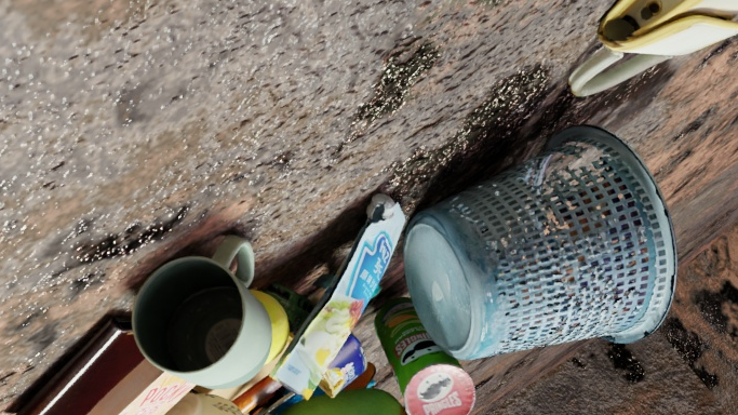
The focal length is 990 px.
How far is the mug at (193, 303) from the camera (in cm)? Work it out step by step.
Edges: (225, 238), (224, 388)
Actual size across the line of sight ~ 11.1 cm
Size in the image = sqrt((225 - 224)**2 + (388 - 238)**2) = 150 px
Depth = focal length * actual size / size in the image = 990 * 11.1 / 150 = 73.3 cm
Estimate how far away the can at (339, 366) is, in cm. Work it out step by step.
Edges: (359, 339), (303, 398)
Actual size across the line of sight ~ 8.2 cm
Size in the image = sqrt((359 - 303)**2 + (398 - 339)**2) = 81 px
Depth = focal length * actual size / size in the image = 990 * 8.2 / 81 = 100.2 cm
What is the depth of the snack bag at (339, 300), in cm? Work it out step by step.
Edges: (397, 202), (292, 391)
Actual size across the line of sight ~ 19.0 cm
Size in the image = sqrt((397 - 292)**2 + (391 - 202)**2) = 216 px
Depth = focal length * actual size / size in the image = 990 * 19.0 / 216 = 87.1 cm
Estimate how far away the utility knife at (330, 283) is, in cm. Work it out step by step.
Edges: (314, 280), (381, 290)
Actual size across the line of sight ~ 6.6 cm
Size in the image = sqrt((381 - 314)**2 + (290 - 280)**2) = 68 px
Depth = focal length * actual size / size in the image = 990 * 6.6 / 68 = 96.1 cm
